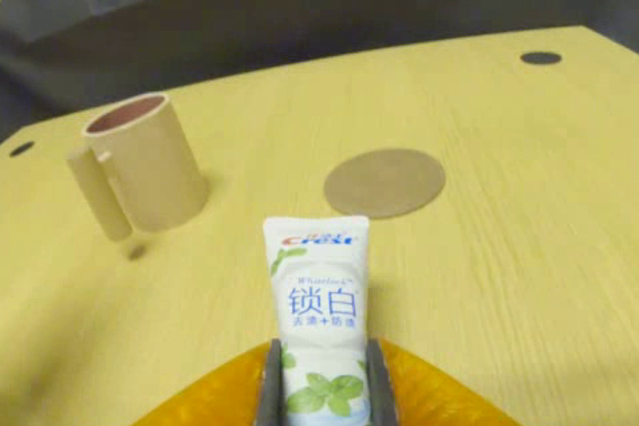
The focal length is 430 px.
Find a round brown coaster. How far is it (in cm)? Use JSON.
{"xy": [383, 182], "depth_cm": 31.7}
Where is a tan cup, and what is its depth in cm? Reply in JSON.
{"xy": [146, 160], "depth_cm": 28.0}
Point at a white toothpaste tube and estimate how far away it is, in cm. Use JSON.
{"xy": [319, 335], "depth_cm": 13.0}
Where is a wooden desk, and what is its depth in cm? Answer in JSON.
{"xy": [614, 255], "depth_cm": 20.2}
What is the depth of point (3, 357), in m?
0.204
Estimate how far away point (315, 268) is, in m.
0.147
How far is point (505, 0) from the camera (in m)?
0.569
